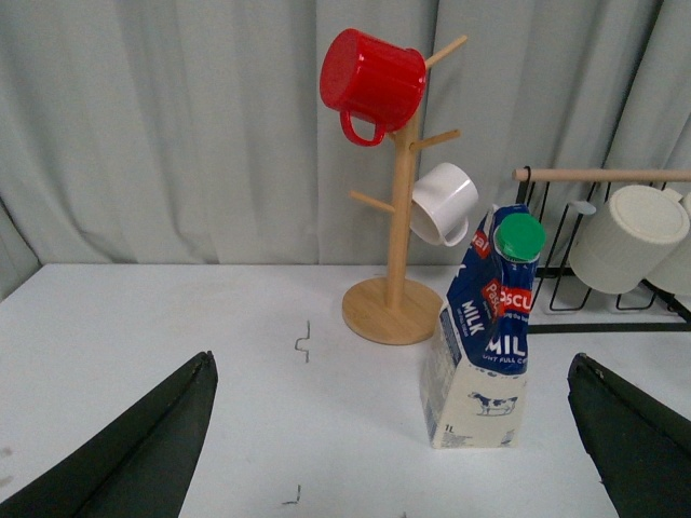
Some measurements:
> Which way in the onboard image, up or down, gets the tool pointing at the cup located at (x=373, y=80)?
up
> Tell me the sideways offset of the milk carton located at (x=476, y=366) relative to the end effector.
right by 0.082 m
> Tell me how far into the scene the green cap sits, measured from the camera.
0.267 m
> What's the approach-axis offset to the wooden mug tree from the fingertips?
0.337 m
> The white mug located at (x=445, y=194) is on the left or the right of the end effector?
right
